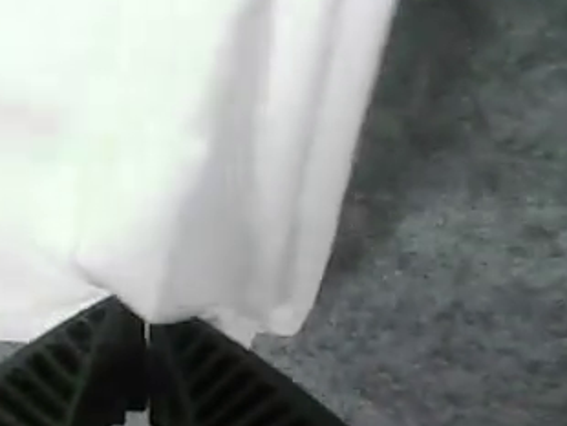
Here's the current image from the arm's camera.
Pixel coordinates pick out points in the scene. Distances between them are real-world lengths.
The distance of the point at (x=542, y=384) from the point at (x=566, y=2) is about 7.7 cm.
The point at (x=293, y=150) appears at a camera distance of 12.2 cm.
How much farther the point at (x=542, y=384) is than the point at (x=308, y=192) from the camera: 2.9 cm.
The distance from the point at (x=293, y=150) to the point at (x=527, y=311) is 5.2 cm.
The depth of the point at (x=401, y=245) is 13.9 cm.
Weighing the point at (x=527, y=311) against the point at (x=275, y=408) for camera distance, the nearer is the point at (x=275, y=408).
